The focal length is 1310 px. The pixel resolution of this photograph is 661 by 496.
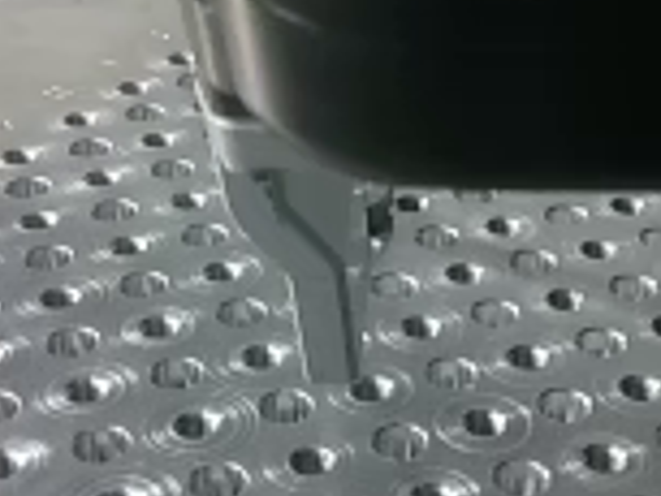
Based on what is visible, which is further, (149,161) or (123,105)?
(123,105)

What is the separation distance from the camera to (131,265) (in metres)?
0.25

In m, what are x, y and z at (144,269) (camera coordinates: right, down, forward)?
(-0.034, 0.004, 0.246)

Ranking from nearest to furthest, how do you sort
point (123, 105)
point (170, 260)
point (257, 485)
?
point (257, 485)
point (170, 260)
point (123, 105)

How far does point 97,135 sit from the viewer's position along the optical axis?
29.2 cm

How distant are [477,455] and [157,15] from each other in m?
0.19

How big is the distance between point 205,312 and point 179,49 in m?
0.12

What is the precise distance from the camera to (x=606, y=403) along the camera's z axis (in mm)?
209

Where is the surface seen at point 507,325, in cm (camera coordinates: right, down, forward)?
(3.1, 1.4, 22.9)

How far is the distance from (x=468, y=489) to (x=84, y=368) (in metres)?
0.07

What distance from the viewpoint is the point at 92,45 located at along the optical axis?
335 mm

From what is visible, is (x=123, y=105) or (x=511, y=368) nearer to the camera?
(x=511, y=368)

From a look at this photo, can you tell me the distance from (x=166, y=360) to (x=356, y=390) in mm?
32

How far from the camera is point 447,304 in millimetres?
235

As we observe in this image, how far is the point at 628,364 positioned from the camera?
218 millimetres

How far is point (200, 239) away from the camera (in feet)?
0.83

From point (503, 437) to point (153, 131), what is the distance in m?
0.13

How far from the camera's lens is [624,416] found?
20.6cm

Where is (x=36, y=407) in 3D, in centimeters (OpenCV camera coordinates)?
(-4.5, 2.5, 21.1)

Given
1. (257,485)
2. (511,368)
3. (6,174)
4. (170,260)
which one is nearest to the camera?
(257,485)

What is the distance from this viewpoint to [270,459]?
0.653 feet

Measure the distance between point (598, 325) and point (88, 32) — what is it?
17.1 cm

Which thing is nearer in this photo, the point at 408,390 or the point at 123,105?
the point at 408,390
